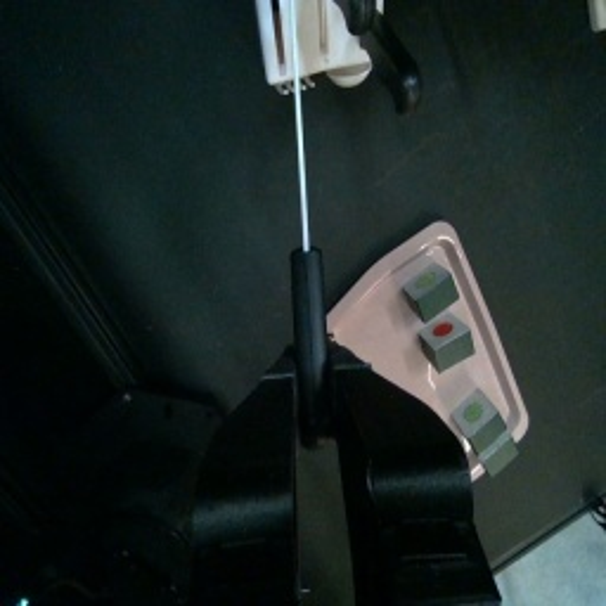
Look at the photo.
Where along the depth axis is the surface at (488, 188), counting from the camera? Depth: 32.6 centimeters.
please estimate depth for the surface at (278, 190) About 32.2 centimeters.
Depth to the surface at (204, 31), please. Close to 29.0 centimeters.
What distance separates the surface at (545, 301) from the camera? 35.4 centimeters from the camera.
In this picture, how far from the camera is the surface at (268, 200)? Depth: 32.4 centimeters.
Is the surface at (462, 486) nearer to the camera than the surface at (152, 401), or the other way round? Looks like the surface at (462, 486).
